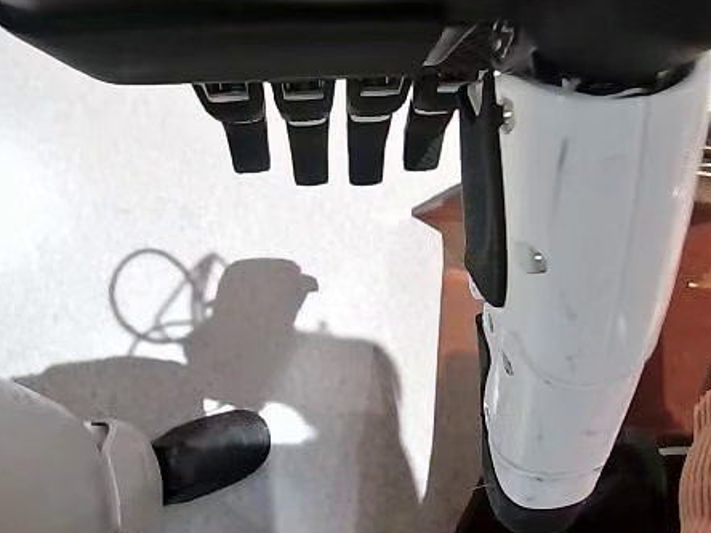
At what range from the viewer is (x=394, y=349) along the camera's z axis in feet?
1.74

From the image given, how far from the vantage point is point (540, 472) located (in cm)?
9.2

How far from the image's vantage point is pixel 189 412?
0.47 m

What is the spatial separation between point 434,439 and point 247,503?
18.1 centimetres

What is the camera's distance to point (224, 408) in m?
0.47

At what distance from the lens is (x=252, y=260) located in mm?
512

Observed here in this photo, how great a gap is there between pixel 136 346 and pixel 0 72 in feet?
1.03

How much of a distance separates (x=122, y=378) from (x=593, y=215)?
0.47 m

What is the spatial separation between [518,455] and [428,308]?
1.518 feet

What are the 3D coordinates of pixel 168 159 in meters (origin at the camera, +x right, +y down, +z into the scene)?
(-0.191, -0.110, 0.514)

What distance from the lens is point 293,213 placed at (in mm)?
533

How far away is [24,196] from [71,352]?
0.15m

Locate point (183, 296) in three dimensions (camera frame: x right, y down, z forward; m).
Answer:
(-0.163, 0.028, 0.488)

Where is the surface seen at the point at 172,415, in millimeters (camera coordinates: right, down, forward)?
(-161, 129, 462)

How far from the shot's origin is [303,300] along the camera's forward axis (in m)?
0.52

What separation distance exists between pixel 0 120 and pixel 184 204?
19.4 cm

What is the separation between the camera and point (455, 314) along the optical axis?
55.6cm

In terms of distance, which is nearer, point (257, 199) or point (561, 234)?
point (561, 234)

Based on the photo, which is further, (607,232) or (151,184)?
(151,184)

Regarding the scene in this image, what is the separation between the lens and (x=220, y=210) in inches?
20.27

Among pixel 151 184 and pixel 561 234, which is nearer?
pixel 561 234
